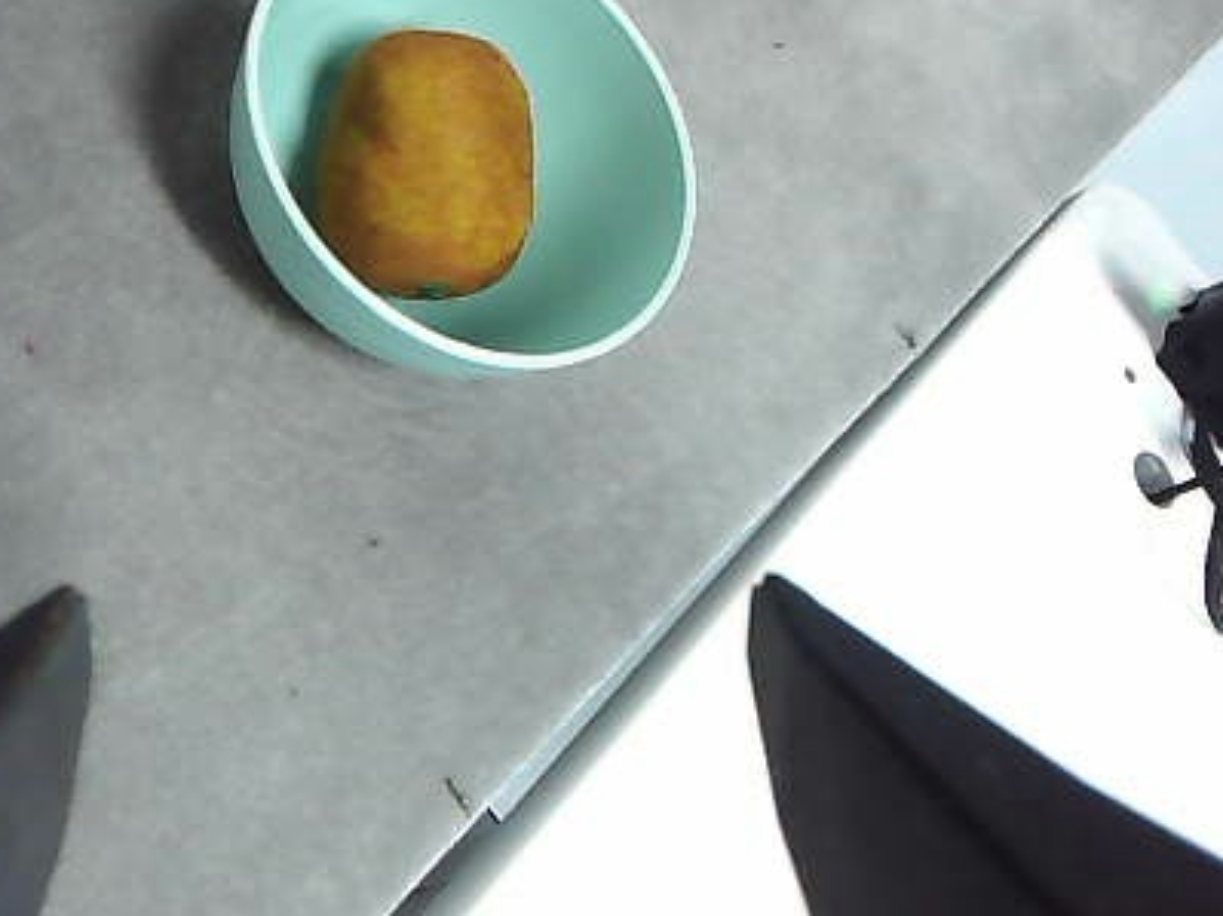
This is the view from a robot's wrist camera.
The depth at the grey desk at column 35, row 439 is 30 cm.
In camera coordinates, the teal bowl at column 602, row 298 has a depth of 35 cm.
The golden oval fruit at column 421, row 157 is roughly 5 cm across.
